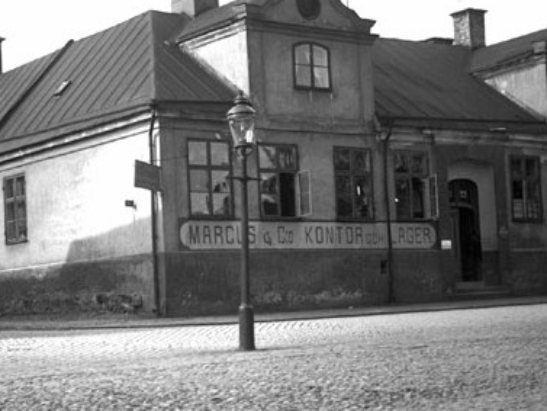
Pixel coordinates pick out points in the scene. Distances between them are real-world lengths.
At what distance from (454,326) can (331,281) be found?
11694 mm

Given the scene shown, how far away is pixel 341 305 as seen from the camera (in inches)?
1229

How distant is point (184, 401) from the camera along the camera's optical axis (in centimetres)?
958

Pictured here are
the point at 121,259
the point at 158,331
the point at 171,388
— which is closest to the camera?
the point at 171,388

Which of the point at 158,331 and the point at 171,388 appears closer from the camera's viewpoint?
the point at 171,388

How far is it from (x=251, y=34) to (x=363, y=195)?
5196 mm

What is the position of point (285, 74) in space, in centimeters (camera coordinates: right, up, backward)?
(28, 319, -3090)

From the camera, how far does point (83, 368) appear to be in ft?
44.5

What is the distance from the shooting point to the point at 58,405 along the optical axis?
968 cm

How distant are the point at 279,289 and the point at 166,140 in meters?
4.59

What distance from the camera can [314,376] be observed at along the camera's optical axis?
11.2 meters

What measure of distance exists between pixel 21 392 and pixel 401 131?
2345cm

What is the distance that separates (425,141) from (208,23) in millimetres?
6878

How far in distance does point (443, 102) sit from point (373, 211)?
5294mm

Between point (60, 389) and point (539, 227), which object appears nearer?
point (60, 389)

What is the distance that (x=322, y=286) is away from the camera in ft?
102

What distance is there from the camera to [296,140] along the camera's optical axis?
3092 cm

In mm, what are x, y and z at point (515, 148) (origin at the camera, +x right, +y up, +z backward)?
(6856, 1611, -36336)

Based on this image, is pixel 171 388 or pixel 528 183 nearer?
pixel 171 388

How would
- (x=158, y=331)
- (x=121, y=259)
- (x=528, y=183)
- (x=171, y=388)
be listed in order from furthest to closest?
1. (x=528, y=183)
2. (x=121, y=259)
3. (x=158, y=331)
4. (x=171, y=388)

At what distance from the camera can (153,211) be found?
28.2 m

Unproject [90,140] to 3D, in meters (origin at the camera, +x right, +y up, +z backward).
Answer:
(-4.38, 1.56, -30.13)

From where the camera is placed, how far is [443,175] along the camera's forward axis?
3437 centimetres
